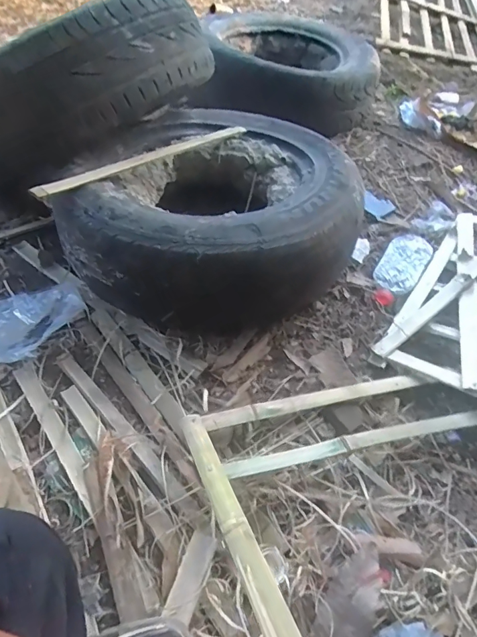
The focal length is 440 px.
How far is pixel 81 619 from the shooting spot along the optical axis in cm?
39.6

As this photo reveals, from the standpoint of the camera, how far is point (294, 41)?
1626 millimetres

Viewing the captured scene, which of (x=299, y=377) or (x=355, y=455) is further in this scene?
(x=299, y=377)

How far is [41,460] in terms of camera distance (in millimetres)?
597

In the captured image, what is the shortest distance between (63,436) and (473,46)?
2407mm

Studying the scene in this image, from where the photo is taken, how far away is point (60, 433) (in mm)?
628

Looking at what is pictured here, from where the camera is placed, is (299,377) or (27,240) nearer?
(299,377)

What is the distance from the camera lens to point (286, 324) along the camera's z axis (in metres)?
0.790

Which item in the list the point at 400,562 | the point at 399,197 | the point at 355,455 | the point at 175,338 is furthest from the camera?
the point at 399,197

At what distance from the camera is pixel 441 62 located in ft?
6.365

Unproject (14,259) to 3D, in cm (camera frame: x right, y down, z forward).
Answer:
(-45.5, -11.9, 88.9)

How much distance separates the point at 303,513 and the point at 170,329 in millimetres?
352

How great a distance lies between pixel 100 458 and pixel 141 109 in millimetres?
602

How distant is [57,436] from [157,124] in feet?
2.254

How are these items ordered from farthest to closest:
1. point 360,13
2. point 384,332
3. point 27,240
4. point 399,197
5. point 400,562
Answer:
point 360,13
point 399,197
point 27,240
point 384,332
point 400,562

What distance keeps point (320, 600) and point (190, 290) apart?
43.1 cm

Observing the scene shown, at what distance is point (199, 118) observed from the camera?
99.7cm

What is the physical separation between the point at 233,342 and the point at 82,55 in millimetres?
514

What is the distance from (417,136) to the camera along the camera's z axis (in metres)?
1.403

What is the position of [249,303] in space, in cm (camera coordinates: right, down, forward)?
(1.8, -2.5, 71.5)

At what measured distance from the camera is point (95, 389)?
690mm

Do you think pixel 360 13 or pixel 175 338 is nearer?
pixel 175 338

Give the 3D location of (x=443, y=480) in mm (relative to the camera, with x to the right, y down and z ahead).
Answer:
(292, 231, 626)
